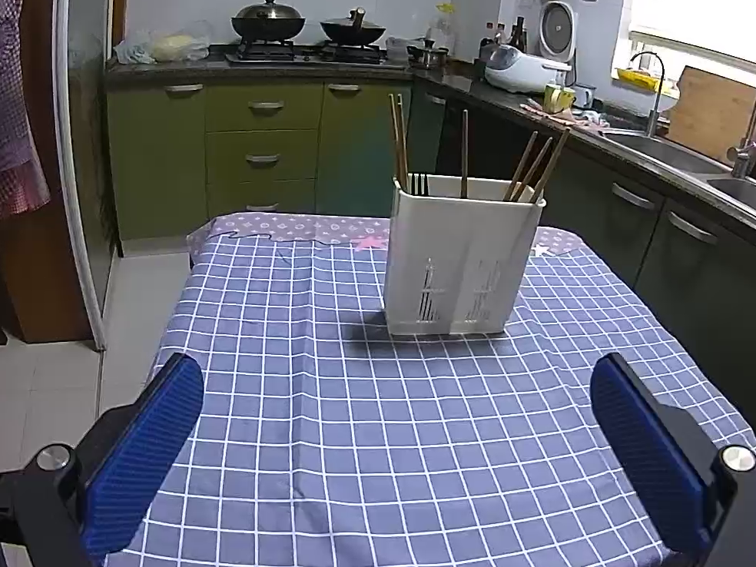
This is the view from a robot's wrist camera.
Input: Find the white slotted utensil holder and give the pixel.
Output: <458, 256>
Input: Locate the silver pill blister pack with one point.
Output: I can't answer that: there isn't a silver pill blister pack in the photo.
